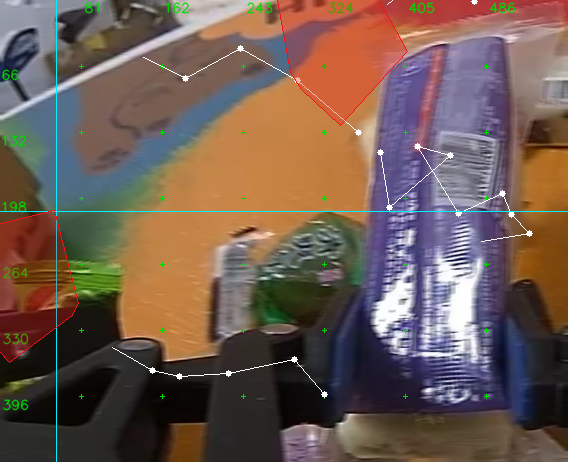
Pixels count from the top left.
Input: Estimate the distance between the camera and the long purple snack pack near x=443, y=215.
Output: 135 millimeters
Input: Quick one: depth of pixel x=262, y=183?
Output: 338 millimeters
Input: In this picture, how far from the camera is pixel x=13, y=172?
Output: 356 millimeters
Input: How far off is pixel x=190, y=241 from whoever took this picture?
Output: 330 millimeters
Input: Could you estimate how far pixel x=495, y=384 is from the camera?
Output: 118 millimeters
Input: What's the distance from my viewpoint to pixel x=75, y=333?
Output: 168 millimeters
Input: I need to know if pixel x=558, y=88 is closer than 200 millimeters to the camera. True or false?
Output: false
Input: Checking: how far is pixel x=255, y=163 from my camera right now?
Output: 355 millimeters
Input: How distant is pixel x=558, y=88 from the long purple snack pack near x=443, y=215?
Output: 145 millimeters
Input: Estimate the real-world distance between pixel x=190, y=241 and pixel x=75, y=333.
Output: 163 millimeters
